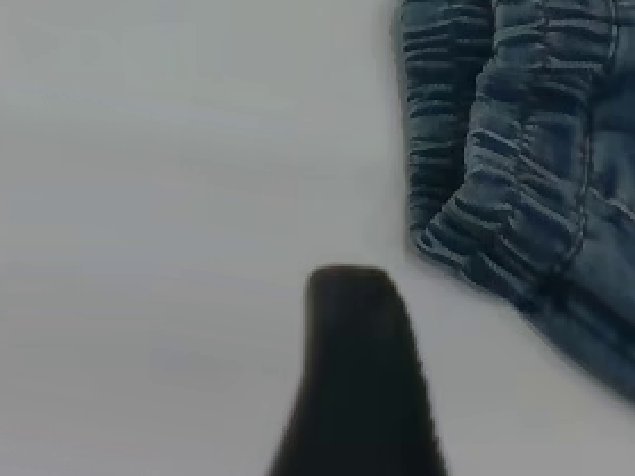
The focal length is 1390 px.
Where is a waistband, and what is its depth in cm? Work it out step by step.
Pixel: (495, 69)
Edge pixels: (401, 50), (615, 50)
Size in the image = 615 - 401 = 214 px
True size ≈ 8.3 cm
Distance = focal length * true size / size in the image = 1390 * 8.3 / 214 = 53.9 cm
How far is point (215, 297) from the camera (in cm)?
48.5
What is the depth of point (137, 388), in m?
0.46
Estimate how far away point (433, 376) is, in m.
0.47
